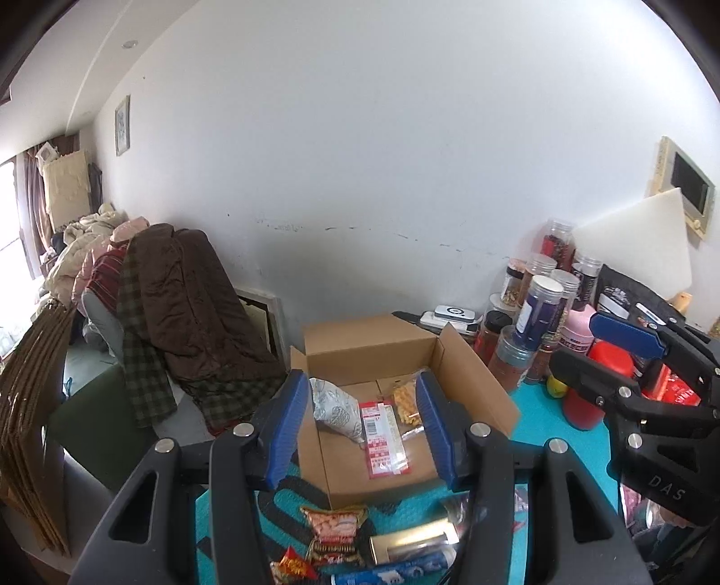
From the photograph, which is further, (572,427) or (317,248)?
(317,248)

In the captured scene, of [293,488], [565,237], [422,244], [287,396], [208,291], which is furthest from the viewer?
[208,291]

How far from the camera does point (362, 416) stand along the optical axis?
414mm

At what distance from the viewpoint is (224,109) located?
2.206 feet

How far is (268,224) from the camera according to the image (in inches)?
32.00

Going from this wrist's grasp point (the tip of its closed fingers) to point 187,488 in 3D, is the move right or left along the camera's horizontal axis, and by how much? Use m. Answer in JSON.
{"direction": "left", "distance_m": 0.051}

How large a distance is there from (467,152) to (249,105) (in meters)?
0.645

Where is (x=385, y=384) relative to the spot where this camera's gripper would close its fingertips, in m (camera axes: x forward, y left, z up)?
(0.354, -0.049, -0.111)

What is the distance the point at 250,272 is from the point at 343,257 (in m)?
0.412

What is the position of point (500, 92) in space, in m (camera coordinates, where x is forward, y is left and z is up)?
(0.381, -0.287, 0.428)

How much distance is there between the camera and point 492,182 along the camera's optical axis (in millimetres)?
489

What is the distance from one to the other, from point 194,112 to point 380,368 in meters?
1.106

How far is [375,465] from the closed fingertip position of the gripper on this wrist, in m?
0.286

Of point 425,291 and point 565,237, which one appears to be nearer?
point 565,237

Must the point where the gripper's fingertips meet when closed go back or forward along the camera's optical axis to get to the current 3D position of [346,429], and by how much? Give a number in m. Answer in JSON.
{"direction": "forward", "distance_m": 0.242}

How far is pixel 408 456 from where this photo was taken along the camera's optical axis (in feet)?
1.174

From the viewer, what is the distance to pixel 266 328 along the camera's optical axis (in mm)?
1007

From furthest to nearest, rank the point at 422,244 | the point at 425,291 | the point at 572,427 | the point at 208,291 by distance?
the point at 208,291 > the point at 425,291 > the point at 422,244 > the point at 572,427

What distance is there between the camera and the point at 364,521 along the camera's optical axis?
0.248 metres

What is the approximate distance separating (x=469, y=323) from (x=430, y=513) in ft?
1.394

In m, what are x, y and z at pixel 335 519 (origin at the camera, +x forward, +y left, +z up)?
(0.244, 0.026, -0.244)

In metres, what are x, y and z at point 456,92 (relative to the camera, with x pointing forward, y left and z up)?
(0.423, -0.202, 0.439)

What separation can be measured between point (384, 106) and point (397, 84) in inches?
2.51

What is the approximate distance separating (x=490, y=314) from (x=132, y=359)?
2.785 ft

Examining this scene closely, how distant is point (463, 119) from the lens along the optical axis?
0.449 meters

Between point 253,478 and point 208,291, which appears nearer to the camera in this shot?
point 253,478

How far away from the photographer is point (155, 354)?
574 mm
